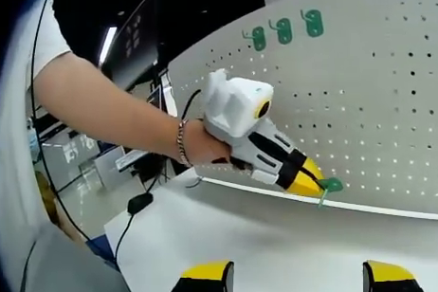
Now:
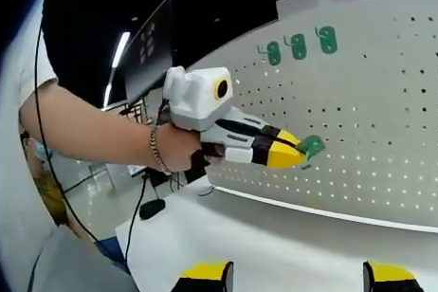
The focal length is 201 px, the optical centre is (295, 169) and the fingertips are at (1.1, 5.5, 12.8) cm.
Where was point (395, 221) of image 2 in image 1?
[387, 207]
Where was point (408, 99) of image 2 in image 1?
[397, 81]
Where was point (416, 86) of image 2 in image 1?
[405, 69]
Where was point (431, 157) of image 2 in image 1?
[422, 141]
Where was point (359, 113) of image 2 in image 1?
[347, 96]
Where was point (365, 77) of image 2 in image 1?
[352, 60]
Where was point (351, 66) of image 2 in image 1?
[338, 49]
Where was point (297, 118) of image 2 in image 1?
[283, 104]
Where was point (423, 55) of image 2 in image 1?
[412, 38]
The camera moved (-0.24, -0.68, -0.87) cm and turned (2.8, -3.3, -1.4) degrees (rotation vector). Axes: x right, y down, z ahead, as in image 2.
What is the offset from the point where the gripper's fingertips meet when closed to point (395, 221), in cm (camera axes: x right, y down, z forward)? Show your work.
In image 1: (387, 207)
Lens distortion: too large to triangulate
Depth ≈ 31.5 cm
Right of the camera ≈ 17.8 cm
Down from the camera ≈ 9.1 cm
Offset = (right, down, depth) - fingertips = (17.8, 9.1, 31.5) - (1.1, 5.5, 12.8) = (16.7, 3.6, 18.7) cm
If I closed now, would that point be between the fingertips? no
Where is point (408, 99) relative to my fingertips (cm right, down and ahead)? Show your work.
In image 1: (397, 81)
Lens distortion: too large to triangulate
Depth ≈ 23.2 cm
Right of the camera ≈ 15.5 cm
Down from the camera ≈ -9.7 cm
Offset = (right, down, depth) - fingertips = (15.5, -9.7, 23.2) - (1.1, 5.5, 12.8) = (14.4, -15.2, 10.4) cm
If I closed now, would that point be between the fingertips? no
